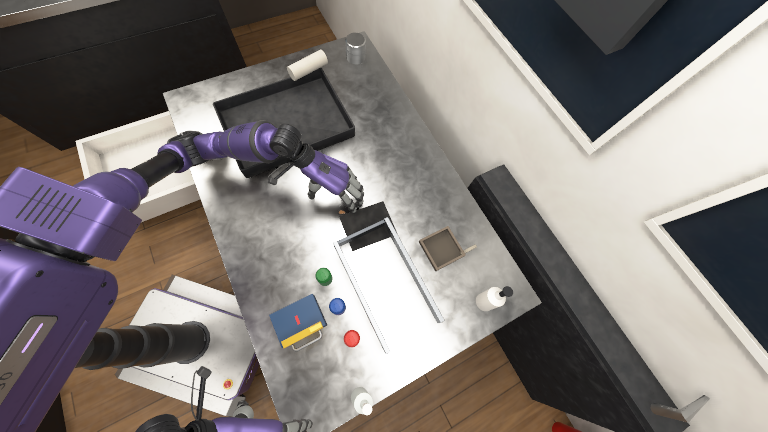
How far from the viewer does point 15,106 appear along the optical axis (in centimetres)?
183.0

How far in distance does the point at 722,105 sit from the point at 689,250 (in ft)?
1.28

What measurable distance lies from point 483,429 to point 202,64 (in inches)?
116.08

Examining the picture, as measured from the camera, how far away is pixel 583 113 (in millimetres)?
962

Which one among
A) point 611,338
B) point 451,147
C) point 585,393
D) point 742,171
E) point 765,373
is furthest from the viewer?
point 451,147

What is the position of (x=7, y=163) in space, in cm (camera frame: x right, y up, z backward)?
(-260.9, 36.4, -215.4)

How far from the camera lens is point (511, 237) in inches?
53.55

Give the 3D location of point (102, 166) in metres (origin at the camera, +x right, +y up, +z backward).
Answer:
(-1.771, 0.312, -1.956)

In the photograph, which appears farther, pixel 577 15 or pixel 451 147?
pixel 451 147

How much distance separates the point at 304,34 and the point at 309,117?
1.79 m

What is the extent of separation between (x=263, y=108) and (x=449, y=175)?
918mm

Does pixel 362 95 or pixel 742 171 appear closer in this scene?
pixel 742 171

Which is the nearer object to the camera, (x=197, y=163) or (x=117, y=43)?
(x=197, y=163)

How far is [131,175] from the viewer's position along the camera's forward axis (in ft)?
3.01

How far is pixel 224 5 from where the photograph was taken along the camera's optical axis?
2546 millimetres

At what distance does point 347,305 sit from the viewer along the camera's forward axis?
1.18m

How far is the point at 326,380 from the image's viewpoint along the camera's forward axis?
1.09 meters

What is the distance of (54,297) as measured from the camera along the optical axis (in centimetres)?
70.1

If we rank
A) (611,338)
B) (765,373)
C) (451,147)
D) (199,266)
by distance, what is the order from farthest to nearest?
1. (199,266)
2. (451,147)
3. (611,338)
4. (765,373)

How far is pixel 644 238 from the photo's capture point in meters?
0.96

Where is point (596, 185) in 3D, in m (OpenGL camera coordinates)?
(0.708, 0.102, -1.035)

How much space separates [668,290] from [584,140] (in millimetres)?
530

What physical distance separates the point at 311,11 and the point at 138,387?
10.365 feet
